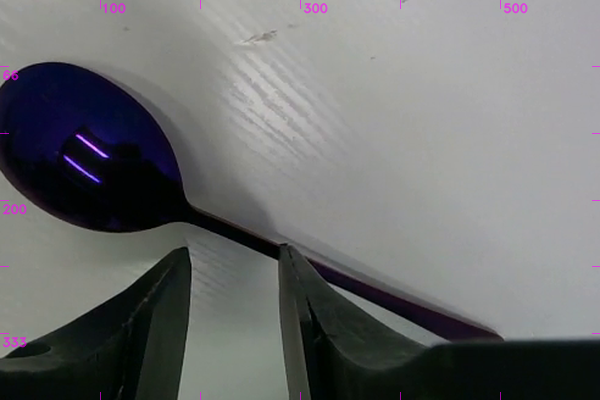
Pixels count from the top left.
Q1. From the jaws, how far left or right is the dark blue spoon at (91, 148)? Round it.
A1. Left by 4 cm

